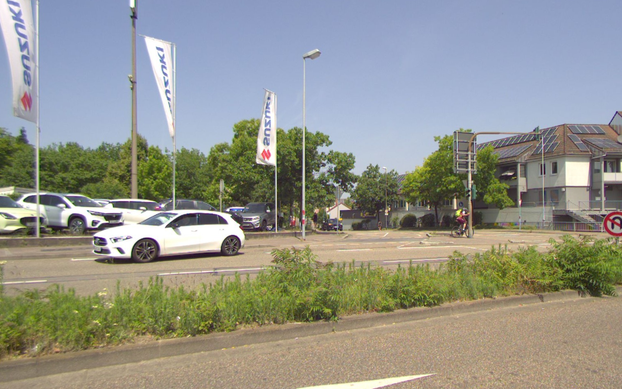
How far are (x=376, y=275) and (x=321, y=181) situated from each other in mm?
25918

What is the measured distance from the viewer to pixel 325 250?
46.8ft

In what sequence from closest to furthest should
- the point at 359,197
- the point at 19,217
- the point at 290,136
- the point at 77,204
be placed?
the point at 19,217 < the point at 77,204 < the point at 290,136 < the point at 359,197

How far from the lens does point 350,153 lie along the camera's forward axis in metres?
30.1

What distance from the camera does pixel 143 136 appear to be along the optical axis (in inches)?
2590

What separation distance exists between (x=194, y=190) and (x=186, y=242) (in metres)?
69.5

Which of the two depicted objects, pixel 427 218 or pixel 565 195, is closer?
pixel 565 195

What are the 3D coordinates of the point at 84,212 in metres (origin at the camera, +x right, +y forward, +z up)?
(-8.56, 16.00, -0.66)

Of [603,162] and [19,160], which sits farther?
[19,160]

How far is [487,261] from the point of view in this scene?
7728 millimetres

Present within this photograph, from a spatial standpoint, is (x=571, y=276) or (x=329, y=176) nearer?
(x=571, y=276)

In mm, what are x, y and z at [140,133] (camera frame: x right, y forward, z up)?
(-26440, 65571, 9115)

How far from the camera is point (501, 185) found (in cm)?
4405

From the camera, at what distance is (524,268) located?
23.4 ft

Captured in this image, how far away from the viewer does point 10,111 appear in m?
13.4

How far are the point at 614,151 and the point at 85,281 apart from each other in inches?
1916

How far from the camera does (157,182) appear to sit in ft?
135

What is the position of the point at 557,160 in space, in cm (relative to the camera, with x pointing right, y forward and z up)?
(2656, 4170, 356)

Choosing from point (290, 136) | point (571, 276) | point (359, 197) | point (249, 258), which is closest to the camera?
point (571, 276)

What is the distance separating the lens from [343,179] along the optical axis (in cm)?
3174

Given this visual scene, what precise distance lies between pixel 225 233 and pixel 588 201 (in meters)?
43.0

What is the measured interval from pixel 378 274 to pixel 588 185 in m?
44.8

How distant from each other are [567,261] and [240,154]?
3549cm
